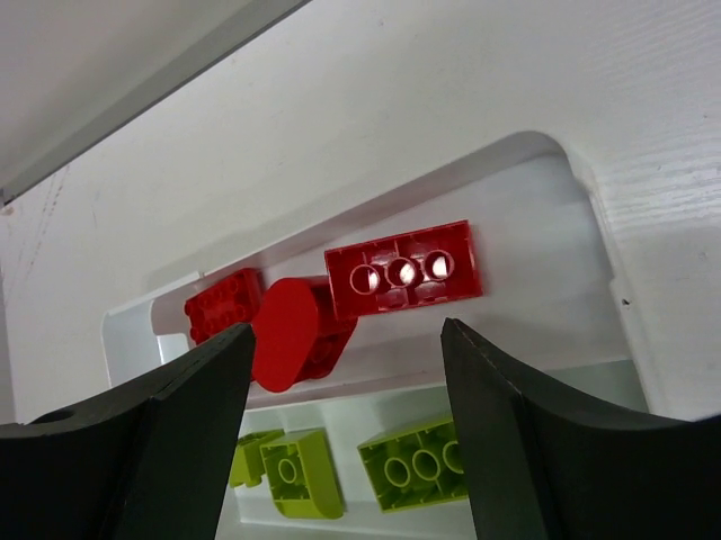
Question: Is the spot at <330, 389> at less than 200 millimetres from the camera? Reply YES or NO.
Answer: NO

Question: In three-dimensional space, how far apart are the spot at <478, 395> and the spot at <523, 88>? A rough figure will do. Don't use digits.
Answer: one hundred thirty-five millimetres

Question: Estimate depth: the spot at <275, 251>. A rough figure will do. Don't use digits.
Answer: two hundred thirty-two millimetres

Question: In this picture, how far from the camera is the spot at <523, 88>? A rough figure will do. Don't use digits.
Answer: one hundred eighty millimetres

Question: Checking: how far is the spot at <364, 252> from the spot at <275, 251>? A rough figure will do. Don't use digits.
Answer: fifty-eight millimetres

Question: Checking: how far is the spot at <330, 389> from the spot at <63, 39>? A rough figure will do. Don't use digits.
Answer: two hundred eighty-three millimetres

